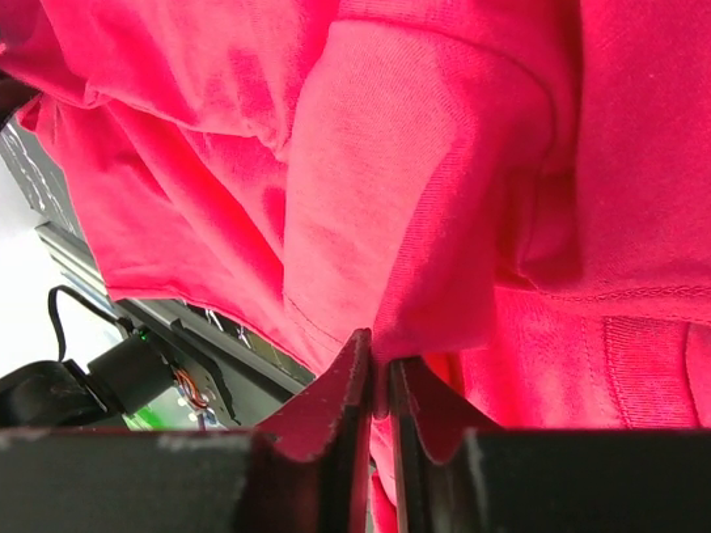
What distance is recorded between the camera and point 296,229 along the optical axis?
0.175m

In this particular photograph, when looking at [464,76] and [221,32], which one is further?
[221,32]

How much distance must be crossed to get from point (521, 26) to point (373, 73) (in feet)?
0.112

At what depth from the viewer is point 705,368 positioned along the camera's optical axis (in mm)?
122

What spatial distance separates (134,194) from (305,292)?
0.585 feet

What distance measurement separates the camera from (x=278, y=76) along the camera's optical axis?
0.527 feet

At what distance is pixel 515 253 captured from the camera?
0.121 metres

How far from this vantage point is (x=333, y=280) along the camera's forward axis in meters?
0.181

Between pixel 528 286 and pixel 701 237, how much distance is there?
0.041 meters

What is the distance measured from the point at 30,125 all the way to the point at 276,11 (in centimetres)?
27.7

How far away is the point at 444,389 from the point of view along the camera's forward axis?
9.5cm

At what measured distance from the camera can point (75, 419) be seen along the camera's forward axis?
1.399 ft

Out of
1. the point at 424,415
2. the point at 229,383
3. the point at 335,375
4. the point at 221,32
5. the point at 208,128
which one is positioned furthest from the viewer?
the point at 229,383

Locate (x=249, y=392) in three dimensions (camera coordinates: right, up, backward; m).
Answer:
(-0.084, -0.100, -0.412)

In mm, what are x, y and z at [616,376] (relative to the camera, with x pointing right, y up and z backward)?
(72, -31, -138)

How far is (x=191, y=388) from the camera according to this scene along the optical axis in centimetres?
50.6

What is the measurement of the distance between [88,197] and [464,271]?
306 millimetres

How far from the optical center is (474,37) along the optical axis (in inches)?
3.59

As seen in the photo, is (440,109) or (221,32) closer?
(440,109)

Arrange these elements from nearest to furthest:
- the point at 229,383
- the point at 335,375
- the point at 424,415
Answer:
1. the point at 424,415
2. the point at 335,375
3. the point at 229,383

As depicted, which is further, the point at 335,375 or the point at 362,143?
the point at 362,143

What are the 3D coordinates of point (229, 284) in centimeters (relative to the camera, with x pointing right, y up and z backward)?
(-7.7, -1.1, -32.1)

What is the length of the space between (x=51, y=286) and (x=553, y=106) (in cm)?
77.5
